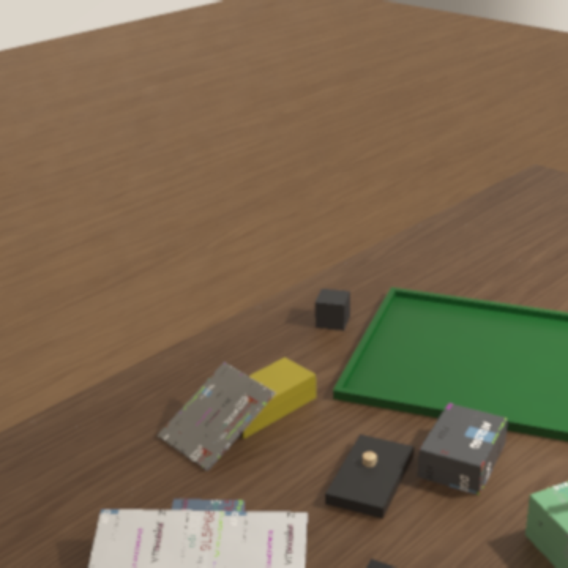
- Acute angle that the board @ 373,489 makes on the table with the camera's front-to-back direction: 24 deg
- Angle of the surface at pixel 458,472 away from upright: 0 deg
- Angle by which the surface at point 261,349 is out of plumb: 90 deg
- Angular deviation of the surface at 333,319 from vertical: 0 deg
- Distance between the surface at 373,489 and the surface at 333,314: 30.5 centimeters
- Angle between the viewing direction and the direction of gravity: 62 deg
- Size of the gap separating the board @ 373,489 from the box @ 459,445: 1.2 centimeters
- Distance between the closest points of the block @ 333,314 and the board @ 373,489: 21.7 centimeters
